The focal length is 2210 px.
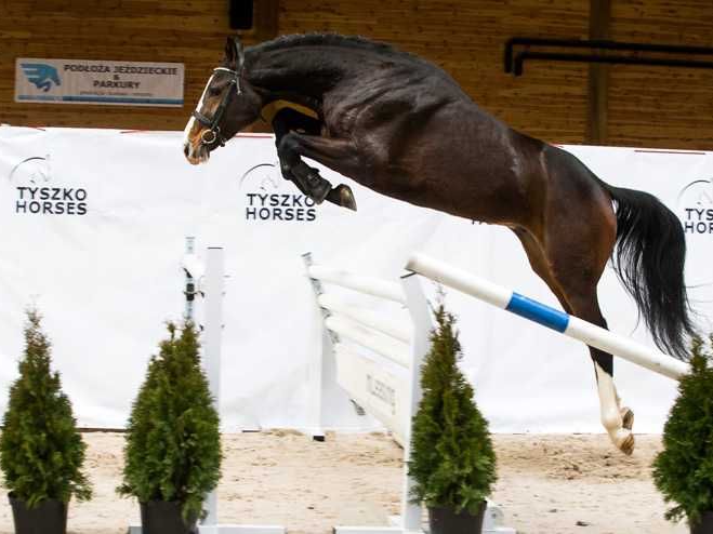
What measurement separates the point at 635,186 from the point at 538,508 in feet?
13.4

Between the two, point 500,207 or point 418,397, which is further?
point 500,207

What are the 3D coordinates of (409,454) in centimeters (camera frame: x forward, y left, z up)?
(748, -18, -63)

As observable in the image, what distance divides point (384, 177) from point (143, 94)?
12824 mm

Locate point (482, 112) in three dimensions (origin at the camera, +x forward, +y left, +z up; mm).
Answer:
(9348, -530, 651)

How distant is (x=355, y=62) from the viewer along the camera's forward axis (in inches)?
359

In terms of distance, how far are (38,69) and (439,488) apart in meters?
14.8

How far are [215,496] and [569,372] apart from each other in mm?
5304

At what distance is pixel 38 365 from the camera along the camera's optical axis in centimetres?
748

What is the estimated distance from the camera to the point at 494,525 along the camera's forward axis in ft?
26.6

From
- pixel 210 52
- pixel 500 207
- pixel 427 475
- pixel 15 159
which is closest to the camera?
pixel 427 475

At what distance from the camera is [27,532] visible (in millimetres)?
7397

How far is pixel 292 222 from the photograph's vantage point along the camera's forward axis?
41.3 ft

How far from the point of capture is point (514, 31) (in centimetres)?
2247

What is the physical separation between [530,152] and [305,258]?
9.15ft

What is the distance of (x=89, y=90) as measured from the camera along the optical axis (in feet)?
70.3

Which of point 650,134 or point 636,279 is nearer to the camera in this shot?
point 636,279

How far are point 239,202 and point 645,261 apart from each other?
9.22ft

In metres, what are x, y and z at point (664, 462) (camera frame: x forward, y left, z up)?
(7.58, -1.06, -0.67)

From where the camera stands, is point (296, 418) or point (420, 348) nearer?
point (420, 348)

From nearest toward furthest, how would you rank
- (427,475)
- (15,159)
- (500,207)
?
1. (427,475)
2. (500,207)
3. (15,159)

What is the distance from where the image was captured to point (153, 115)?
21.6m

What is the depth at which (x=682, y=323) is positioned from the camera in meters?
10.5
